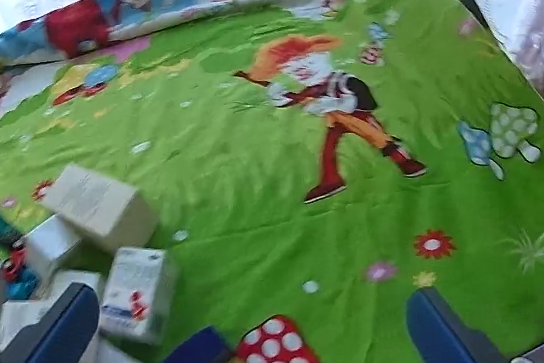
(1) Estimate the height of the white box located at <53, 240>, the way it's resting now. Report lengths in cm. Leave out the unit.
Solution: 6.1
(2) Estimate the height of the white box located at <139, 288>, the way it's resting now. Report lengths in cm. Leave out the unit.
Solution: 3.9
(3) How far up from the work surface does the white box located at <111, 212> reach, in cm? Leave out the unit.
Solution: 5.2
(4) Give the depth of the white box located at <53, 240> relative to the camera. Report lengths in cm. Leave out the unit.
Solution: 27.3
